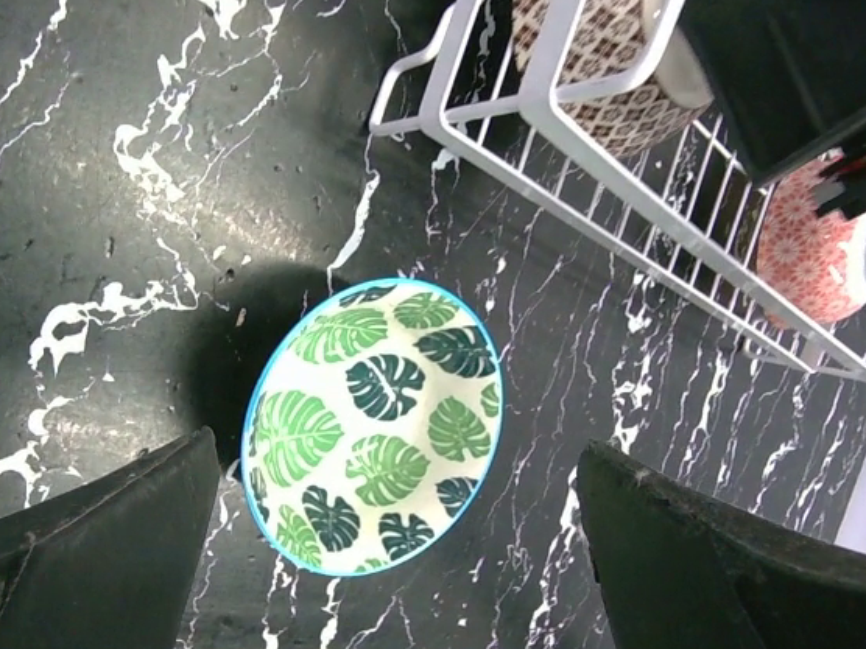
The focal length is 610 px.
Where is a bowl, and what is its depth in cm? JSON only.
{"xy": [374, 425], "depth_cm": 29.4}
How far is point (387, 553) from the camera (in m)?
0.26
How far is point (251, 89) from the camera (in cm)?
24.0
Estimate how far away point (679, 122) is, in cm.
25.3
